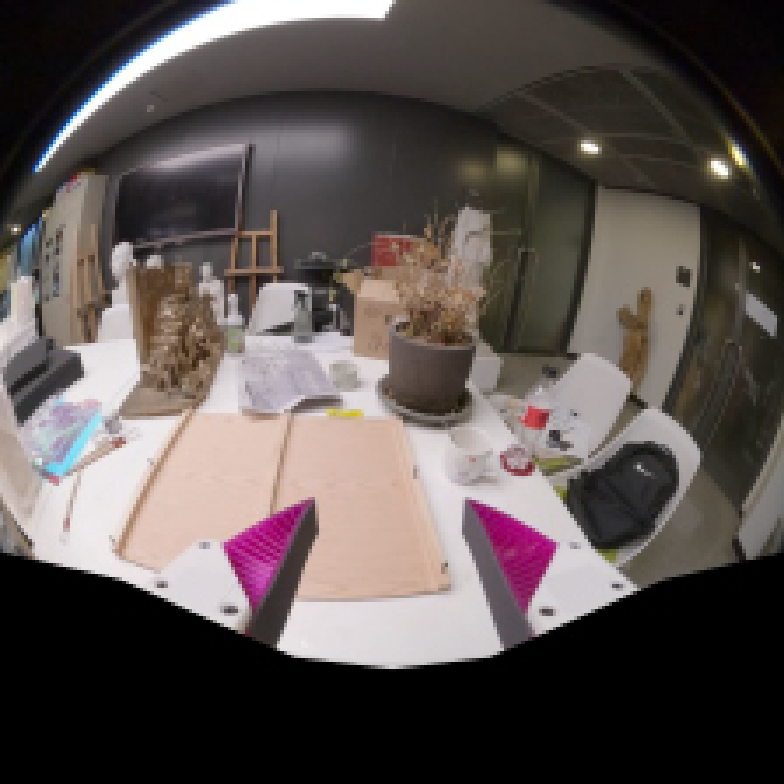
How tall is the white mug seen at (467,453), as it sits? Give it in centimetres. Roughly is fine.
It's 9 cm tall.

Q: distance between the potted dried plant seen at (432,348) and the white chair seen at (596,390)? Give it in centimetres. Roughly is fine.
Around 107 cm.

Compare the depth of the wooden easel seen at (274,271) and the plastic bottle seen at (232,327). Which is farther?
The wooden easel, by depth.

